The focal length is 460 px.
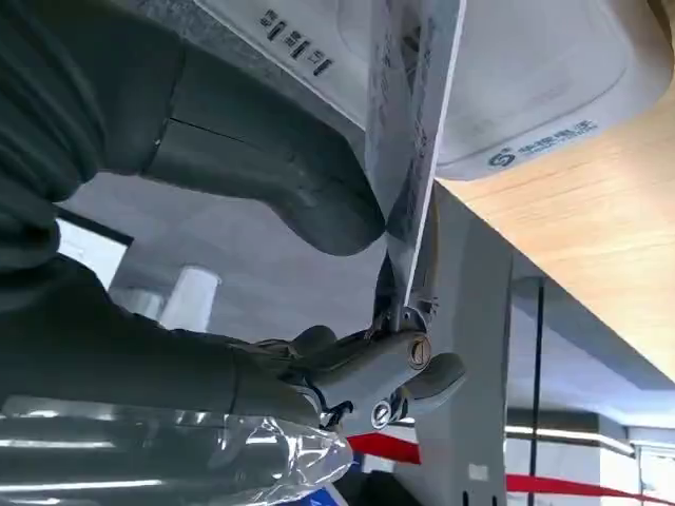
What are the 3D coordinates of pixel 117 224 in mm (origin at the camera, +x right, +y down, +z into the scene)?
(-1085, -144, 2350)

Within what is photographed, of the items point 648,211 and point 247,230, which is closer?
point 648,211

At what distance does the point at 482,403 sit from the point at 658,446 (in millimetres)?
4861

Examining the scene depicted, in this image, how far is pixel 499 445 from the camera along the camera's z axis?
0.992 metres

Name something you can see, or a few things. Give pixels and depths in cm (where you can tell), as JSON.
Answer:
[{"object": "thin pale printed card", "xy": [409, 138]}, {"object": "white rounded sensor", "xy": [546, 74], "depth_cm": 11.8}]

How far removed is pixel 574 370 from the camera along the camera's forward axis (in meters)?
3.144

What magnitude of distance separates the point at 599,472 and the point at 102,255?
4461 mm

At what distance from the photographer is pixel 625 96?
0.120 m

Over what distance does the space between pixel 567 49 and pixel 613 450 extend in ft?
17.978

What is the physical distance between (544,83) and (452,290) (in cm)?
97.0

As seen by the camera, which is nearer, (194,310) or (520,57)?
(520,57)

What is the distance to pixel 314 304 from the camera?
2.937m

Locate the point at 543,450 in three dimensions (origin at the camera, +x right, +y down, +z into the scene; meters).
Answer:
(2.090, 2.005, 4.431)

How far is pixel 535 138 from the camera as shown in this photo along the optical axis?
14.1 centimetres

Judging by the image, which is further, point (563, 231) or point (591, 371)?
point (591, 371)

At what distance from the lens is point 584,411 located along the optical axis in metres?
4.414

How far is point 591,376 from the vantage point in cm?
320.6

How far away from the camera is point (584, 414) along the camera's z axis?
4414mm
